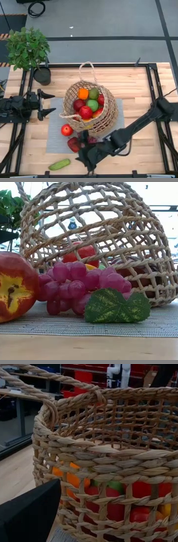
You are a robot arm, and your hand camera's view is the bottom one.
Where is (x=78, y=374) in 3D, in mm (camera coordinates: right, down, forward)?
(-129, -1025, 2355)

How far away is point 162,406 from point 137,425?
0.207 feet

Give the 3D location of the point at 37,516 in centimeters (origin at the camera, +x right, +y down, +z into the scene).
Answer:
(-2.3, 2.8, 8.0)

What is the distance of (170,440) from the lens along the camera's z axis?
350 mm

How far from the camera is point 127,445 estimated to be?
38.7 centimetres

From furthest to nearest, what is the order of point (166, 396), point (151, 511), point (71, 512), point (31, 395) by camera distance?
1. point (166, 396)
2. point (31, 395)
3. point (71, 512)
4. point (151, 511)

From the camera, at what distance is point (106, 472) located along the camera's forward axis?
6.23 inches

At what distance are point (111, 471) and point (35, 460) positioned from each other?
0.11 metres

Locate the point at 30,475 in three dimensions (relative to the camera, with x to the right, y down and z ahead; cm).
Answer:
(-14.7, 5.8, 46.6)

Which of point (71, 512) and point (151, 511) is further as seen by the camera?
point (71, 512)

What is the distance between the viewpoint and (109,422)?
1.254ft

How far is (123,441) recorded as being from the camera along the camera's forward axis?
0.39 metres

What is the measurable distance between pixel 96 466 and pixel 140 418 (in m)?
0.24

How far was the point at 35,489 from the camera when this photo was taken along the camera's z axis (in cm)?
9.2

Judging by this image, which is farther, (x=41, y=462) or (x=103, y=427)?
(x=103, y=427)

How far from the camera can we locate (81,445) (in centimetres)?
16.2

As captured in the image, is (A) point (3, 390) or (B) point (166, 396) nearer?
(B) point (166, 396)

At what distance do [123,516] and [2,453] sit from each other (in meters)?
0.47

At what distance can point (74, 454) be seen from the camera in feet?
0.55

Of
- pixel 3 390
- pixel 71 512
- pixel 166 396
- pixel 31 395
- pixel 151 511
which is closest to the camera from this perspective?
pixel 151 511

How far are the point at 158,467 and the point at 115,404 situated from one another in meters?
0.24

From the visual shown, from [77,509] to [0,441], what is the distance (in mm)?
3510

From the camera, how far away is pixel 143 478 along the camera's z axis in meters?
0.15
